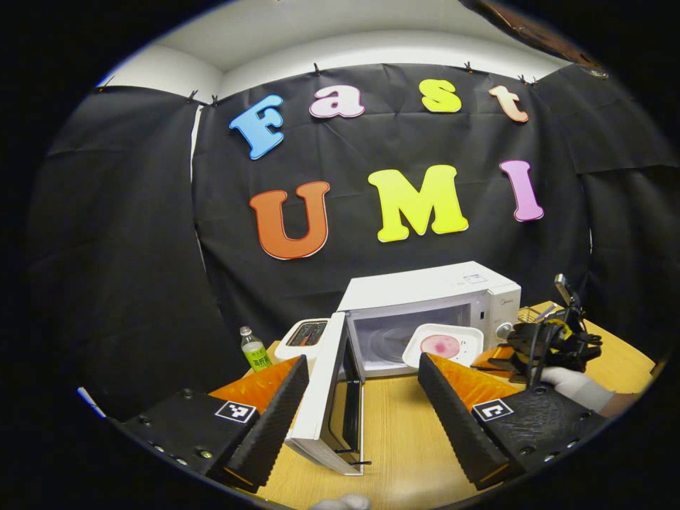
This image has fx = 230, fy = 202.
<question>camera to the spot at pixel <273, 406> distance pls
No need to be exact.</question>
<answer>Approx. 78 mm.</answer>
<question>Please compute the straight-line distance between the spot at pixel <273, 406> and the white toaster seen at <302, 338>. No need to be exact.</question>
<answer>Approx. 472 mm.</answer>
<question>What's the camera depth reading for the swung-open white microwave door seen at <331, 396>? No need to be exact.</question>
<answer>Approx. 222 mm.</answer>
<question>Of the two, the green label seen at <255, 350> and the spot at pixel <452, 227>, which one is farther back?</question>
<answer>The spot at pixel <452, 227>.</answer>
<question>Depth check: is the white toaster seen at <302, 338> in front of the spot at pixel <180, 324> from the camera's point of view?</question>
<answer>Yes.</answer>
